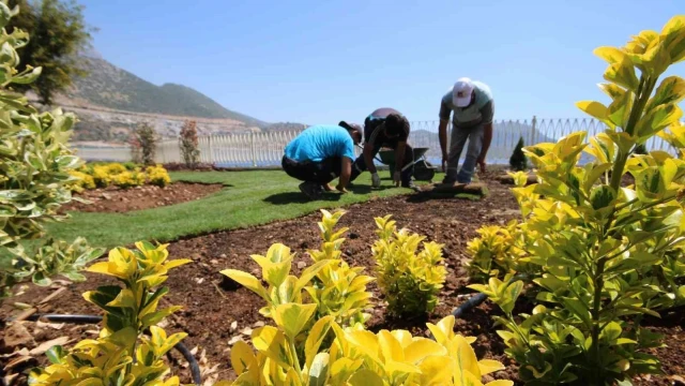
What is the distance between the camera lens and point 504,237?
2.28 m

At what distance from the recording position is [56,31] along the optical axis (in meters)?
18.5

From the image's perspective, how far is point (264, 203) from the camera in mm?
5820

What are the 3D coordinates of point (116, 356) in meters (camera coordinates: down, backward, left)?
(0.34, -0.78, 0.48)

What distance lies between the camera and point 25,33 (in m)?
1.65

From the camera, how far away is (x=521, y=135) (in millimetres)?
15516

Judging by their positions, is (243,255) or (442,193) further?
(442,193)

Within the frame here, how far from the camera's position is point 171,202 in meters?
7.87

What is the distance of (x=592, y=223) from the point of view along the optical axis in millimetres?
1001

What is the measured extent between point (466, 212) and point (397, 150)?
2.66 metres

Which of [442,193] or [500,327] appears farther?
[442,193]

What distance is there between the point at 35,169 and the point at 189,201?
640 centimetres

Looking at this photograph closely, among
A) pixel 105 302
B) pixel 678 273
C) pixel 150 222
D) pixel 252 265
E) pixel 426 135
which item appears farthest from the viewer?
pixel 426 135

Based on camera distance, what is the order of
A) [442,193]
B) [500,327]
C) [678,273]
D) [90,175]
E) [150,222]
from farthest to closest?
[90,175]
[442,193]
[150,222]
[500,327]
[678,273]

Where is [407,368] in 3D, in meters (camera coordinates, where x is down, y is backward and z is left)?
(0.24, -0.50, -0.09)

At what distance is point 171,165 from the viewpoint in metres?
17.0

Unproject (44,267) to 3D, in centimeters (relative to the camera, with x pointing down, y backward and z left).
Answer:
(35, -176, 142)

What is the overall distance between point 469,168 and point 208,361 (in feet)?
17.5

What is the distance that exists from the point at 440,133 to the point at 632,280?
19.2 ft

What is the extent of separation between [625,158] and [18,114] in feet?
7.64

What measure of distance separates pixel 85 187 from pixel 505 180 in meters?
9.17

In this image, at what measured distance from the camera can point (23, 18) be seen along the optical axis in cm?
1744

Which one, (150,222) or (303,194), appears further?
(303,194)
